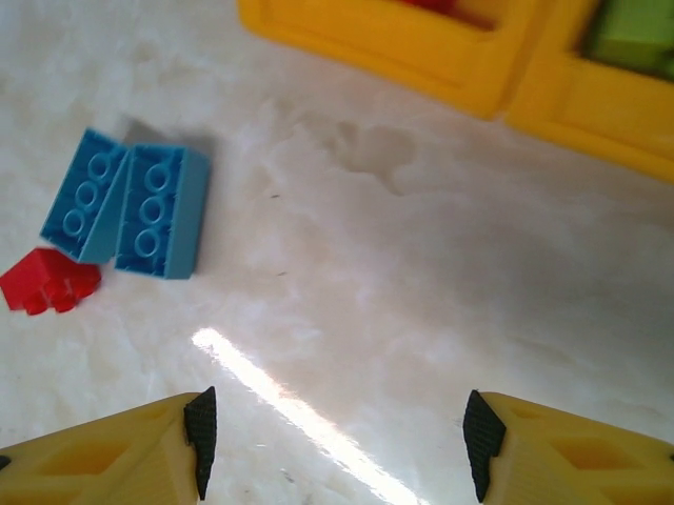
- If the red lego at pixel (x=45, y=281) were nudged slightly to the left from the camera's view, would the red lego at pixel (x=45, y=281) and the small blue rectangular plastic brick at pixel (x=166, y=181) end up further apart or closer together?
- further apart
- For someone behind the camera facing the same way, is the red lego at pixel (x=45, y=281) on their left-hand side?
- yes
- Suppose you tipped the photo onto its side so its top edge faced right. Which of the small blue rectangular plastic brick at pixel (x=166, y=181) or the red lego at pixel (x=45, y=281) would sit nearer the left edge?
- the red lego
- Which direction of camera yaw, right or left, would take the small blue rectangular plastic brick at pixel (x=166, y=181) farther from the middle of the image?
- right
